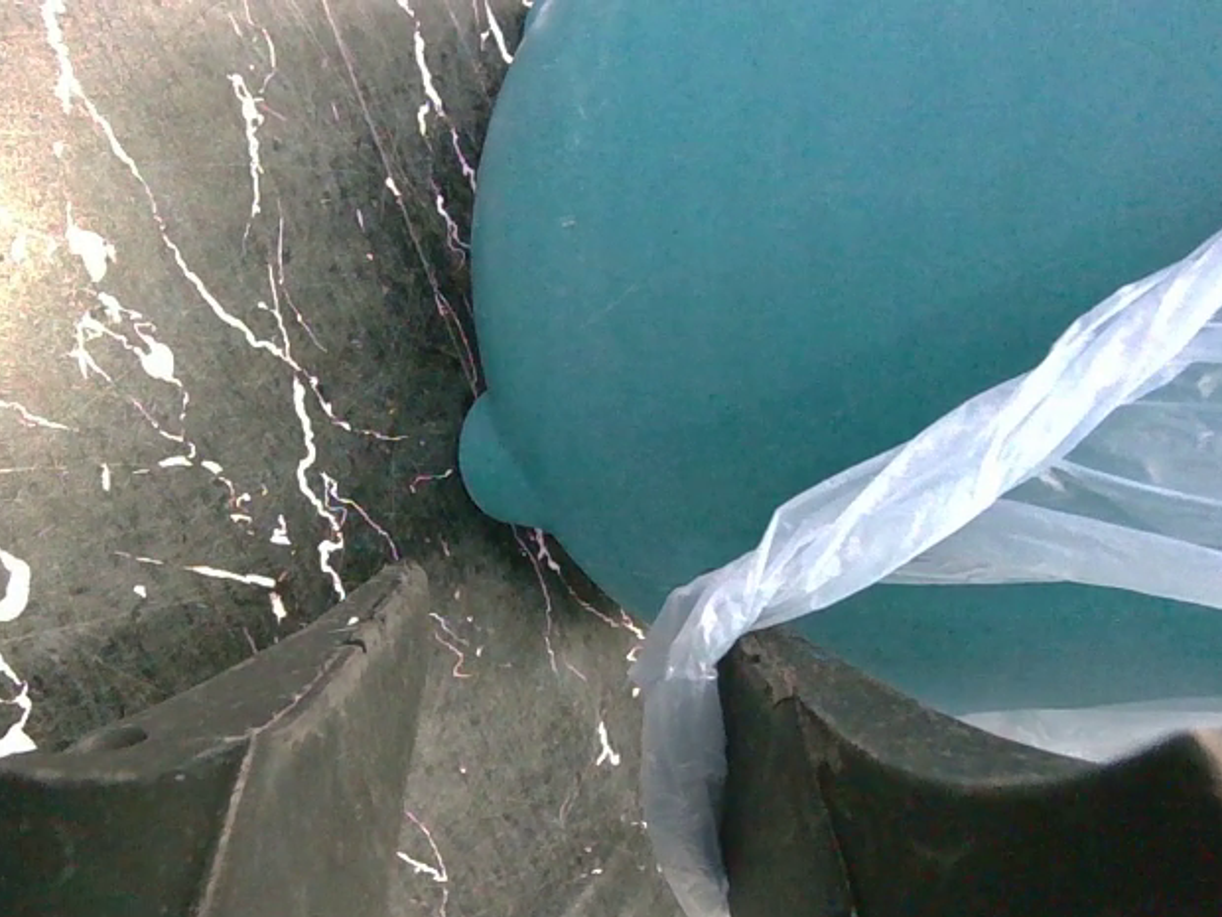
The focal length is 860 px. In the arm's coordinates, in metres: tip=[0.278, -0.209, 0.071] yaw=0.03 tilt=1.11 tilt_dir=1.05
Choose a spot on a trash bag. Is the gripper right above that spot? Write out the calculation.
Trash bag: pixel (1183, 468)
Spot straight below the gripper: (357, 558)
Offset right in the picture ≈ 0.023 m
Offset up in the picture ≈ 0.019 m
Picture right, in the arm's axes = (cos(yaw), sin(yaw)) = (cos(0.03), sin(0.03)) = (1.000, 0.030)
Picture up, in the arm's axes = (-sin(yaw), cos(yaw)) = (-0.030, 1.000)
Move = offset right × picture right + offset up × picture up = 0.023 × (1.000, 0.030) + 0.019 × (-0.030, 1.000) = (0.022, 0.020) m
New position = tip + move = (0.278, -0.209) + (0.022, 0.020) = (0.300, -0.189) m
Distance to move = √(0.022² + 0.020²) = 0.030 m
Lined up (within 0.02 m)? 0.030 ≥ 0.02, so no
